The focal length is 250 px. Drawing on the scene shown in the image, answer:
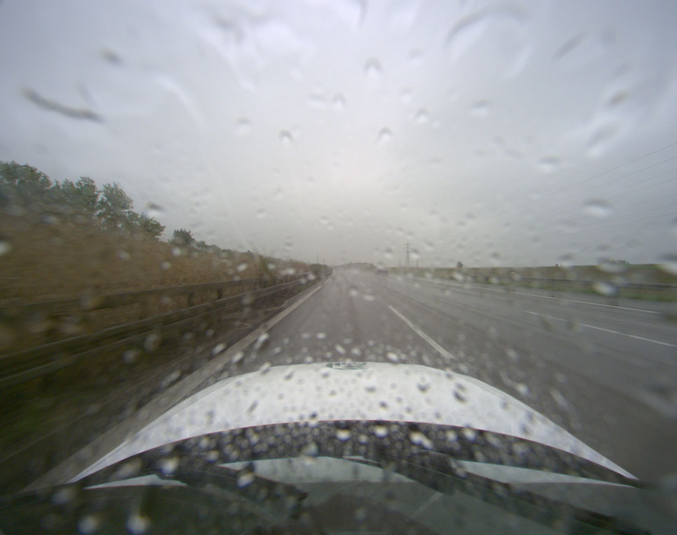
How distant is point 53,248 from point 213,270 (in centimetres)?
395

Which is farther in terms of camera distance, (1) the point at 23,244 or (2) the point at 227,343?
(2) the point at 227,343

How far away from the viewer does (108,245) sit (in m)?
4.01

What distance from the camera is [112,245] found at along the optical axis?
13.2ft

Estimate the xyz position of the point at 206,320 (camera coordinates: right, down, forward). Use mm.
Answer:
(-3481, 1379, 6465)

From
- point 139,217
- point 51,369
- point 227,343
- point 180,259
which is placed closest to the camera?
point 51,369

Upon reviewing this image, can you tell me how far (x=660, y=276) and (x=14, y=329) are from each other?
6027 cm

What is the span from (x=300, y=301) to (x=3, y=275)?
938 cm

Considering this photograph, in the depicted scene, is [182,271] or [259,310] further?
[259,310]

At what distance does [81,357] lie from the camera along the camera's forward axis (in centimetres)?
292

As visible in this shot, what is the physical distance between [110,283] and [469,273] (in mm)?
31051

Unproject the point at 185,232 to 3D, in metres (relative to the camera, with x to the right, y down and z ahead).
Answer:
(-30.22, -6.22, 48.37)

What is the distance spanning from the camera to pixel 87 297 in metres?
3.68

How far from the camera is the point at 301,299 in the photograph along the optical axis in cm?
1255

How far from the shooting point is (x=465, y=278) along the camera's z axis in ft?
96.9

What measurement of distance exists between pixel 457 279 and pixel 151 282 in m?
31.6

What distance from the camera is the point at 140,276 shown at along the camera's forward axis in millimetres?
4420

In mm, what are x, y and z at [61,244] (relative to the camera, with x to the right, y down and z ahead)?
(-3579, -265, 3219)

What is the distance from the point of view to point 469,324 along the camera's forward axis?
673cm

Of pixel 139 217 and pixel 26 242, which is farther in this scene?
pixel 139 217

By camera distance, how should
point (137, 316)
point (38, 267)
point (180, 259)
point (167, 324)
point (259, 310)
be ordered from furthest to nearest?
1. point (259, 310)
2. point (180, 259)
3. point (137, 316)
4. point (167, 324)
5. point (38, 267)

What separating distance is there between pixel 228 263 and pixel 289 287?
3.20m

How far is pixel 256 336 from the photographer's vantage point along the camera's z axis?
5.83 meters
